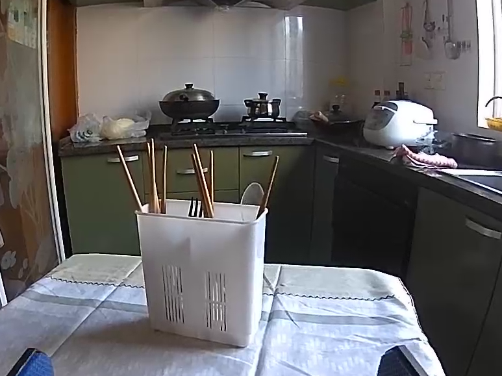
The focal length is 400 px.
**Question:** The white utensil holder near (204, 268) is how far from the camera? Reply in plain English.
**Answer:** The range from the camera to the white utensil holder near (204, 268) is 444 mm.

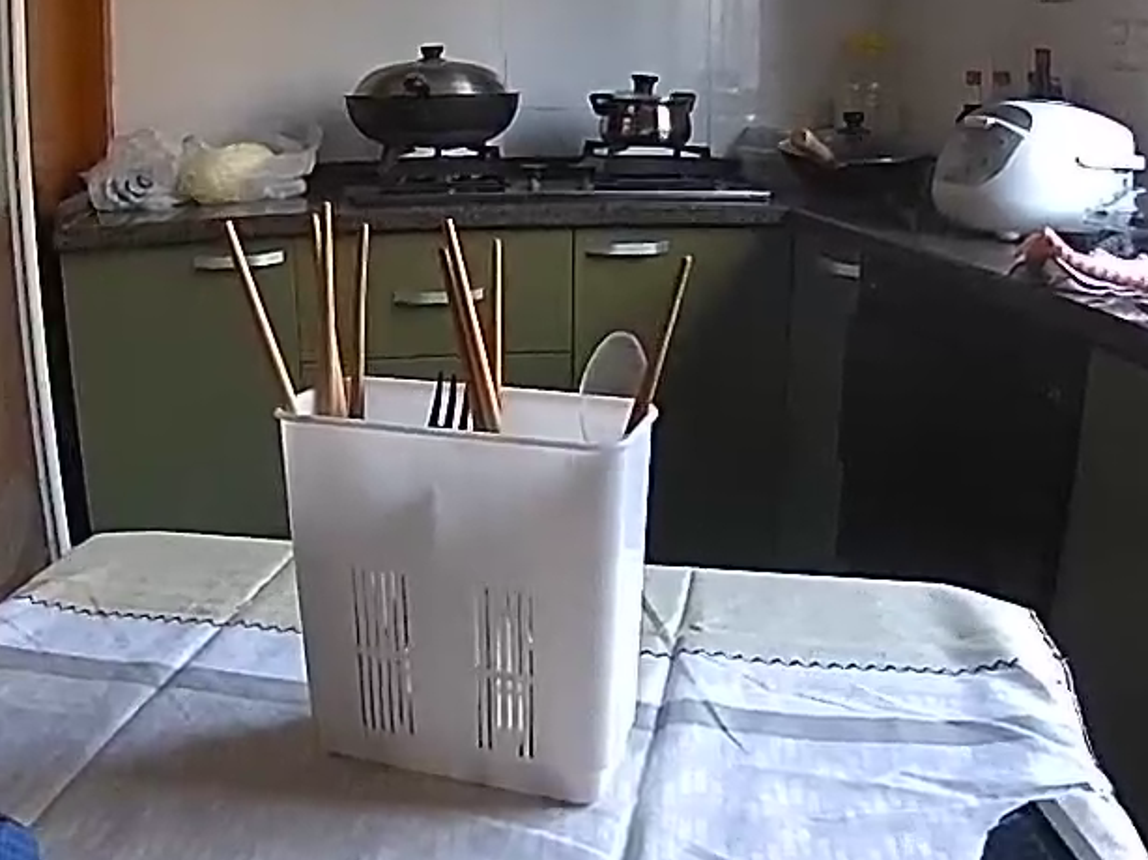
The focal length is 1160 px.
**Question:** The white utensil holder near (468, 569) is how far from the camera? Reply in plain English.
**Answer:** The range from the camera to the white utensil holder near (468, 569) is 444 mm.

